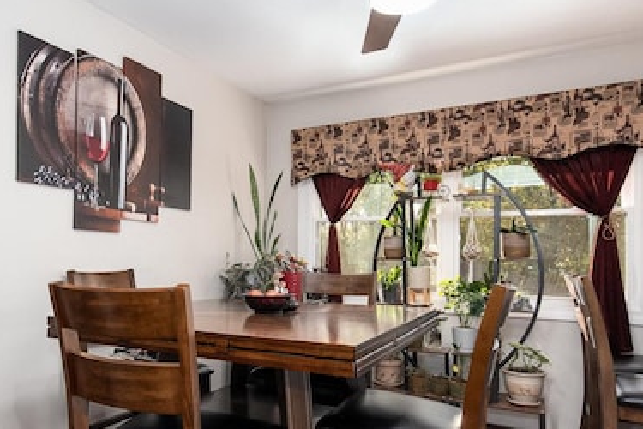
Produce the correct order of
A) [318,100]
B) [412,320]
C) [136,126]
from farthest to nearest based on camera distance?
1. [318,100]
2. [136,126]
3. [412,320]

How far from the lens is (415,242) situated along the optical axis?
11.6ft

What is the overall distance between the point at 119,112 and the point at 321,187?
184 cm

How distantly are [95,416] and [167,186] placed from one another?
4.73ft

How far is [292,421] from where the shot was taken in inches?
54.7

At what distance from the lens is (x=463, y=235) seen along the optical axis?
3.85 meters

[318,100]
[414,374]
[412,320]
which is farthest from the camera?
[318,100]

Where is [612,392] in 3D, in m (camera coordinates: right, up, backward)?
(1.20, -0.76, -2.32)

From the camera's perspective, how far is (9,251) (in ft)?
6.73

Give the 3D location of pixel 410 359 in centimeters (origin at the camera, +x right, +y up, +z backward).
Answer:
(59, -101, -360)

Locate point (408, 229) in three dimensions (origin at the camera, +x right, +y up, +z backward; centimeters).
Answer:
(57, -11, -359)

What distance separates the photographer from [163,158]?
10.2 ft

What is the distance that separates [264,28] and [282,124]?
1.42 metres

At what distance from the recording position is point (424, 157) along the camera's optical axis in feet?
12.5

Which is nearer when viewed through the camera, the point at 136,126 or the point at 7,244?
the point at 7,244

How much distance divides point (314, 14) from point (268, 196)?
71.3 inches

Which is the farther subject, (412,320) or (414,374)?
(414,374)

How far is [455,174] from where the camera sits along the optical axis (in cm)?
385

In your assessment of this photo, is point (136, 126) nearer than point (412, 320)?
No

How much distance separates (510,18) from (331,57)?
1.05 meters

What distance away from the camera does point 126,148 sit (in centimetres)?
278

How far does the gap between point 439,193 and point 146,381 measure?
9.49 feet

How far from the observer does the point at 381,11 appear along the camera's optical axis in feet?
7.09
